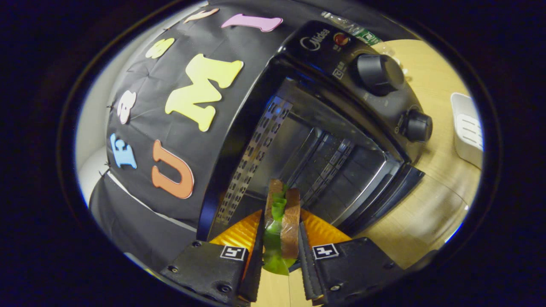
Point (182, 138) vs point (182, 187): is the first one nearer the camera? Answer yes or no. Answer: yes
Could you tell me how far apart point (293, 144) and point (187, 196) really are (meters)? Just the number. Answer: 0.631
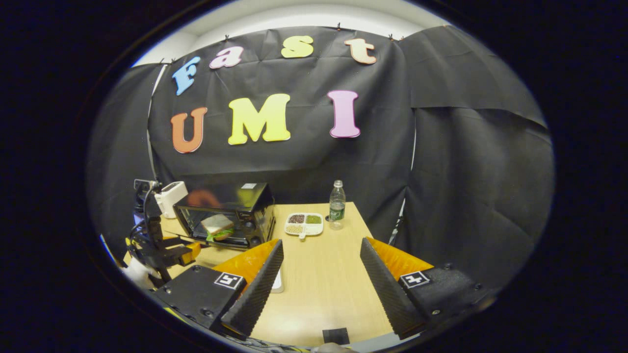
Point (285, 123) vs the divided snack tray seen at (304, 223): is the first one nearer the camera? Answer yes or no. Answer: no
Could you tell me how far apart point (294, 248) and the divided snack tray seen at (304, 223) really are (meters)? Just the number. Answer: 0.159
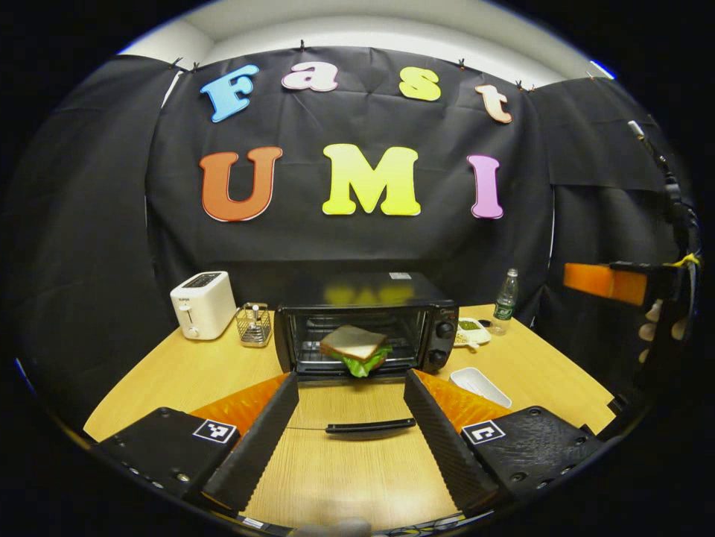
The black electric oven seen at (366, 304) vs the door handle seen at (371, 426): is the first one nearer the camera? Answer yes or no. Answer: no
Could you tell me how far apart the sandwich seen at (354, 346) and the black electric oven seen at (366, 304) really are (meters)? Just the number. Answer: 0.101
